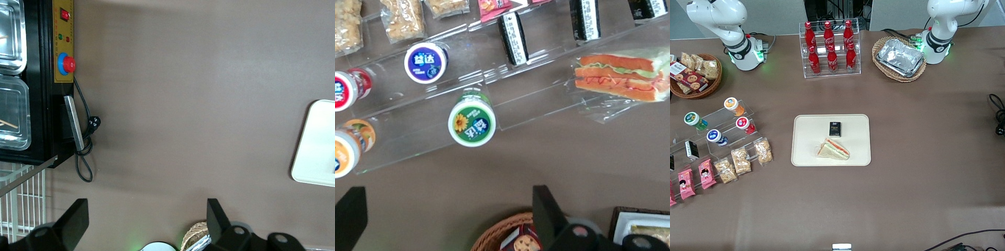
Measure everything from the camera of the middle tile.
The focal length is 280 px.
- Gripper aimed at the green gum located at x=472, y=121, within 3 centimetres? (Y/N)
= Y
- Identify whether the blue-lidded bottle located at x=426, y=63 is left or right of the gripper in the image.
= left
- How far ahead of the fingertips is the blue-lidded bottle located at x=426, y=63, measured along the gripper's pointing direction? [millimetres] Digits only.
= 235
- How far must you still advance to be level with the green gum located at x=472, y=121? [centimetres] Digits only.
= 17.2
